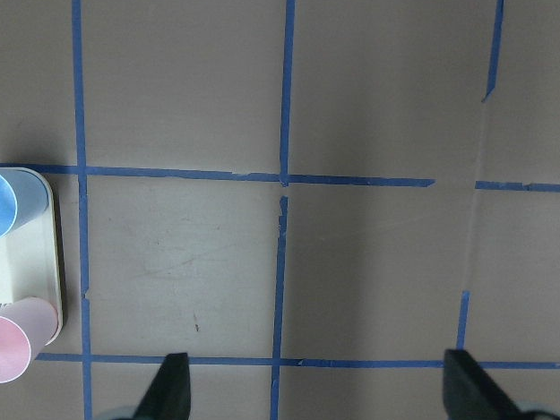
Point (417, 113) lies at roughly 0.49 m from the camera.
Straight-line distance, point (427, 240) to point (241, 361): 0.28 m.
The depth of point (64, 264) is 0.50 m.
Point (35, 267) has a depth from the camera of 0.50 m.
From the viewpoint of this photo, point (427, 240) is 0.52 m away.
